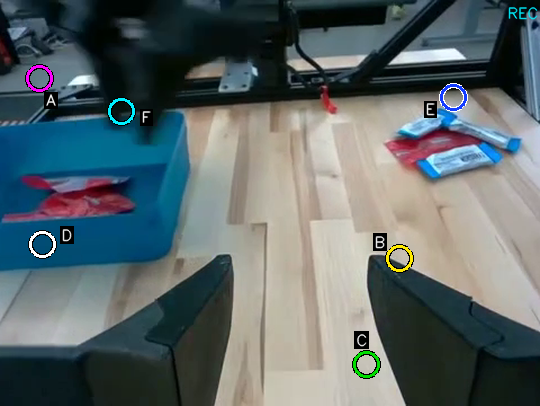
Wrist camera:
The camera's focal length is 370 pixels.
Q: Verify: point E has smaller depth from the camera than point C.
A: nope
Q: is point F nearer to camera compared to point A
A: yep
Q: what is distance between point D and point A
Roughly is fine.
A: Around 354 cm, point to point.
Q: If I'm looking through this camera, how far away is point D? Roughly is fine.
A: 32 cm.
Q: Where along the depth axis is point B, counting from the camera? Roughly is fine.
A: Roughly 33 cm.
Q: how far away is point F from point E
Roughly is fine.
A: Best guess: 49 cm.
